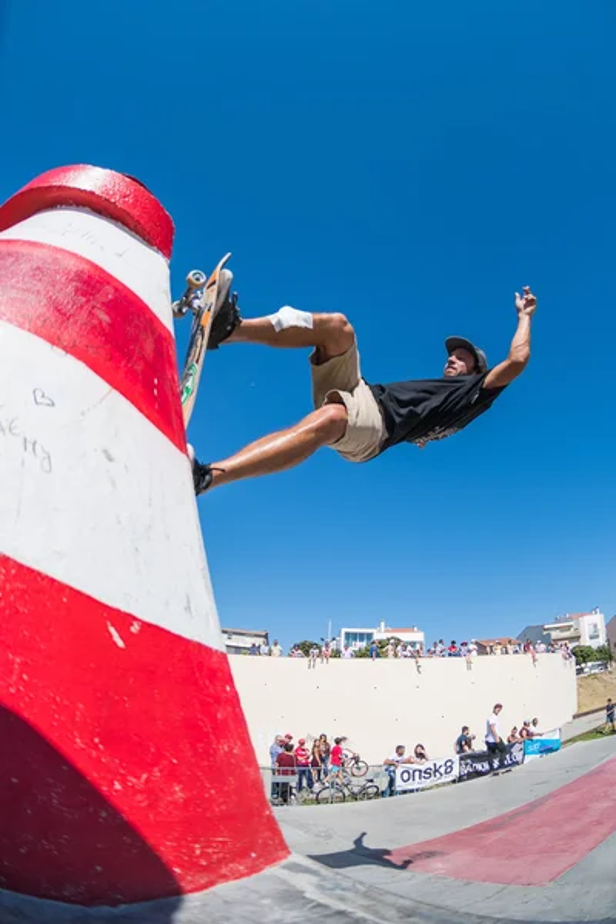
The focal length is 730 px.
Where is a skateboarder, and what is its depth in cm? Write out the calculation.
Pixel: (353, 396)
Opposite edges: (190, 448), (522, 368)
Apparent size = √((522 - 190)² + (448 - 368)²) = 342 px
True size ≈ 156.8 cm
Distance from the camera = focal length · true size / apparent size = 730 · 156.8 / 342 = 334.7 cm
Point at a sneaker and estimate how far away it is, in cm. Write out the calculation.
Pixel: (224, 311)
Opposite edges: (216, 348), (230, 271)
Apparent size = √((230 - 216)² + (348 - 271)²) = 78 px
True size ≈ 31.9 cm
Distance from the camera = focal length · true size / apparent size = 730 · 31.9 / 78 = 298.6 cm
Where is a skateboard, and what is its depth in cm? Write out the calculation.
Pixel: (199, 330)
Opposite edges: (185, 425), (225, 254)
Apparent size = √((225 - 185)² + (425 - 254)²) = 176 px
True size ≈ 64.1 cm
Distance from the camera = focal length · true size / apparent size = 730 · 64.1 / 176 = 265.9 cm
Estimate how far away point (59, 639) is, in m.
1.61
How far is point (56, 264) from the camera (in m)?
1.99
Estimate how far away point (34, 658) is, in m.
1.59
